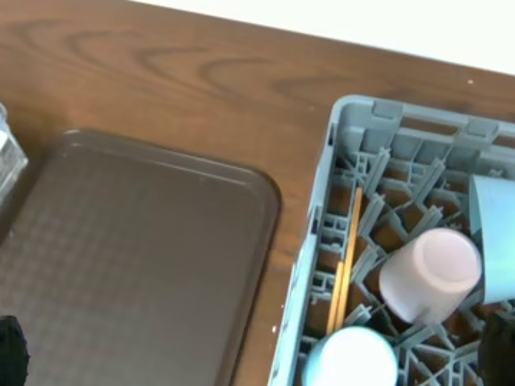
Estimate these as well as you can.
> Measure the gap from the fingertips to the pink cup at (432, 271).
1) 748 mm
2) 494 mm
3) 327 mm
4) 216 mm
3
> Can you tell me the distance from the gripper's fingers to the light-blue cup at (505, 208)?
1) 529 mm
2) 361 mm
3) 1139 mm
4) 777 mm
2
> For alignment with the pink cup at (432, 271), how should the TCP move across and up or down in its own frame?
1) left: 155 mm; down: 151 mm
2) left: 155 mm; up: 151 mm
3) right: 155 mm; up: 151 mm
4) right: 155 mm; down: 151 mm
4
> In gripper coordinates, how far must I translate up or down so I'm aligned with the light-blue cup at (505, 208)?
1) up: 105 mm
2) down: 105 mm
2
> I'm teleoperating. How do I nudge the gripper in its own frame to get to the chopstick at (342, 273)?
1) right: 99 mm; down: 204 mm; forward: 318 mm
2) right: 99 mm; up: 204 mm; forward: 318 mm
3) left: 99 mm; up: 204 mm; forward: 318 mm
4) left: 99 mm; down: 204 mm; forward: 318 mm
1
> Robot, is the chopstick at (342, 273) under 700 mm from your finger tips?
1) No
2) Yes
2
